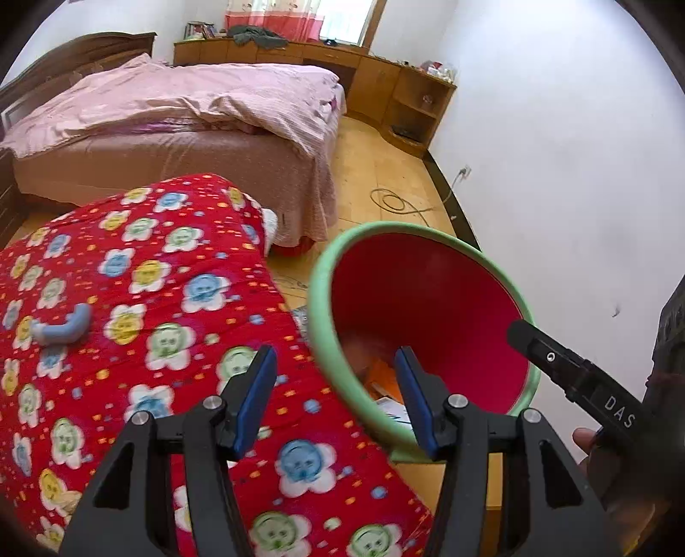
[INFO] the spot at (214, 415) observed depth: 7 cm
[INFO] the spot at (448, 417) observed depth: 7 cm
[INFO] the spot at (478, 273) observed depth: 30 cm
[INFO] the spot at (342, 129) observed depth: 219 cm
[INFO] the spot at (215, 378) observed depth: 15 cm
